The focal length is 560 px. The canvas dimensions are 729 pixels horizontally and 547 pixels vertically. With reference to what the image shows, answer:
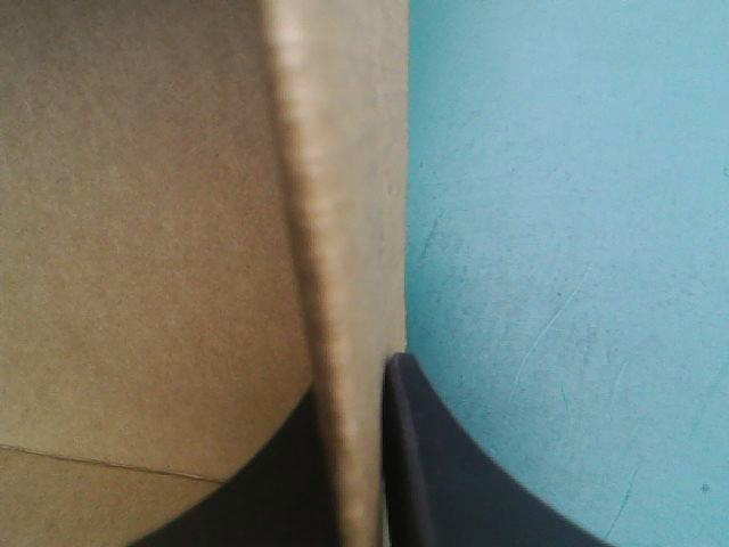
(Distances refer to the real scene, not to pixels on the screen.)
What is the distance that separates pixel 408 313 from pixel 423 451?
25.5cm

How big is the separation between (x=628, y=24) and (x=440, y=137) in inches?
5.51

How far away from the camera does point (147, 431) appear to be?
193 mm

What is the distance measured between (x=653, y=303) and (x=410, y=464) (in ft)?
0.924

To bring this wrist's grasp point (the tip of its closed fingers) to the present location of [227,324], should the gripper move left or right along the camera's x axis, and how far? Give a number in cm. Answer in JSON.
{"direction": "left", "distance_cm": 4.4}

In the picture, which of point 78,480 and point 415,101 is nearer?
point 78,480

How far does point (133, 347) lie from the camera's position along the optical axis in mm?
187

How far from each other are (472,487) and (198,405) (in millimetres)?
136

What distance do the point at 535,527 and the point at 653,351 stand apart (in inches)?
11.09

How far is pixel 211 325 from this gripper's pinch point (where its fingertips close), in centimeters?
7.7

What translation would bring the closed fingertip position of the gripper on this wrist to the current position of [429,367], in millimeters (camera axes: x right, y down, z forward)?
(37, 37, 202)

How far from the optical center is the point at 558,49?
369mm

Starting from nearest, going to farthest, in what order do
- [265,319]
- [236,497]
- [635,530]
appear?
[236,497] < [265,319] < [635,530]

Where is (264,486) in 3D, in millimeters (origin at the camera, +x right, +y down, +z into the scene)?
(-12, 30, 72)

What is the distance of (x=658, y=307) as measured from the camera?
12.34 inches

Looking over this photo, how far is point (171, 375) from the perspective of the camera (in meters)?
0.187

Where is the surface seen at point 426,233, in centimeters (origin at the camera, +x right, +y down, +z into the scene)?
(3.9, -0.9, 34.9)

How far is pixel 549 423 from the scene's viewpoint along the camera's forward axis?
0.305 m

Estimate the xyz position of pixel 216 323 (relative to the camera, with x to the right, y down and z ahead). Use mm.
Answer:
(-47, 24, 179)

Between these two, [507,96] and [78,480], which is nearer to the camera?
[78,480]

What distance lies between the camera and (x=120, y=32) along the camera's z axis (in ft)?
0.535

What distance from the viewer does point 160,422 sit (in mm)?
191

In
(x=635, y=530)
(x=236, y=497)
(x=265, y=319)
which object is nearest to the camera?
(x=236, y=497)

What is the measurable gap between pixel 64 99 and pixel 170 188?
0.040 meters

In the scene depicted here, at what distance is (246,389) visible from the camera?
0.599 feet

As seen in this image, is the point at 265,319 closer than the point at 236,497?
No

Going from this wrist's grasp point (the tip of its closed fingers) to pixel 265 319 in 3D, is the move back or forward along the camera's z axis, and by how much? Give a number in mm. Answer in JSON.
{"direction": "forward", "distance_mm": 53}
